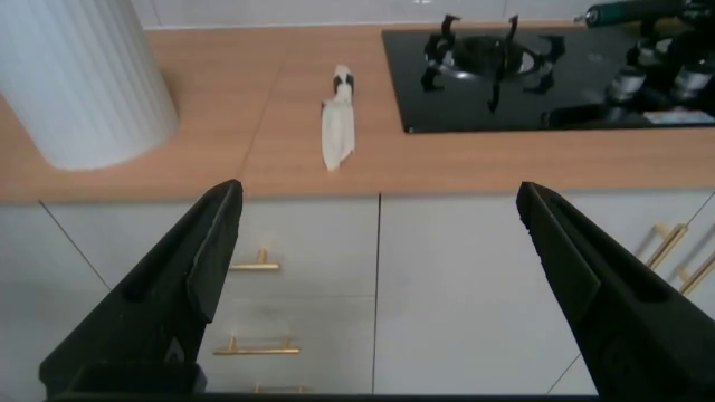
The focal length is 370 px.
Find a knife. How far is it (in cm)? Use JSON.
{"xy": [339, 132], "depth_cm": 44.6}
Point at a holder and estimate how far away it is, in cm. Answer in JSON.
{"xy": [77, 77], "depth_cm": 35.2}
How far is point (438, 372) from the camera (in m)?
0.845
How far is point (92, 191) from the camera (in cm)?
39.4
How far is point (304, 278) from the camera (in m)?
0.543
